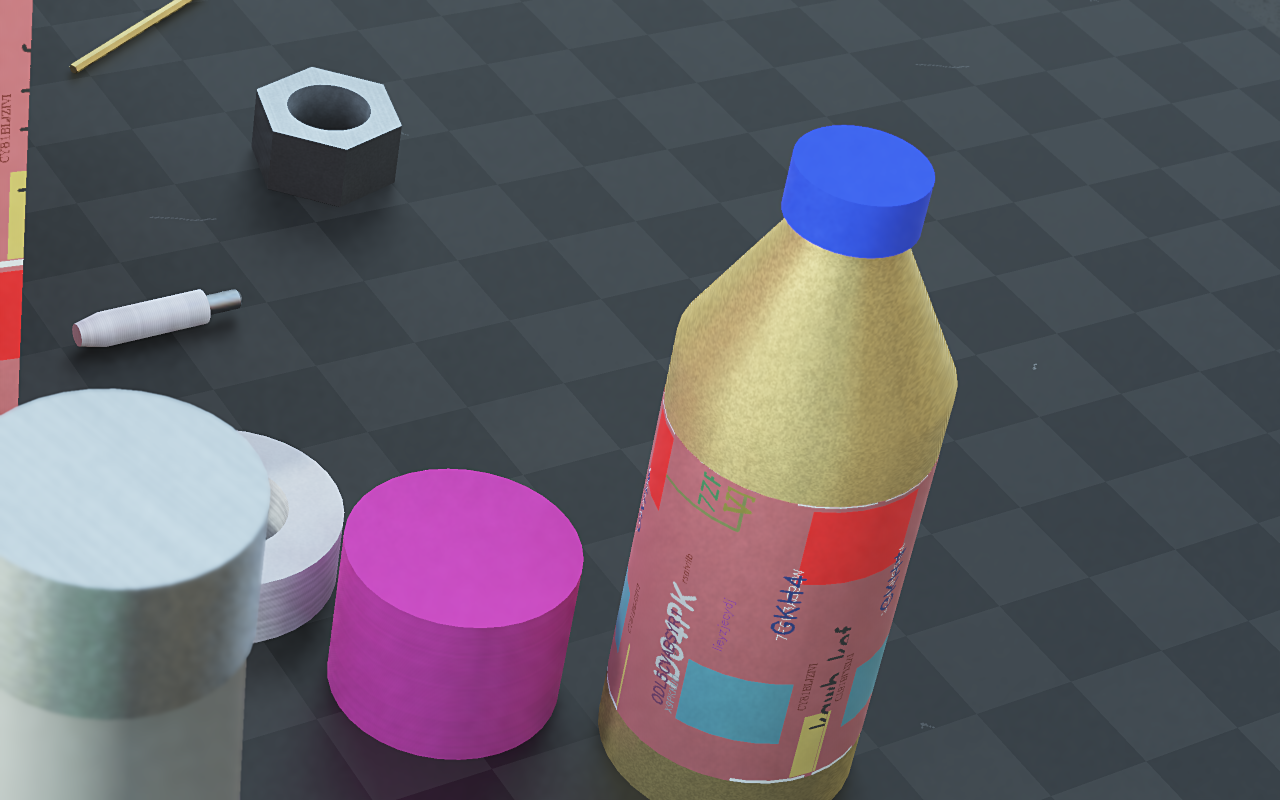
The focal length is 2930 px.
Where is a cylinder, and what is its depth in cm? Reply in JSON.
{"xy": [453, 613], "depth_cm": 66.4}
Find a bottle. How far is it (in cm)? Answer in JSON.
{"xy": [784, 491], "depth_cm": 62.2}
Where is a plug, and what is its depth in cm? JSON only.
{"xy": [152, 317], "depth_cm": 78.9}
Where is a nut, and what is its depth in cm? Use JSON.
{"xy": [325, 136], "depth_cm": 84.8}
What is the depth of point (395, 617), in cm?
66.4
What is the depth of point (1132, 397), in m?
0.84
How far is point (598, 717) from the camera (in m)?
0.70
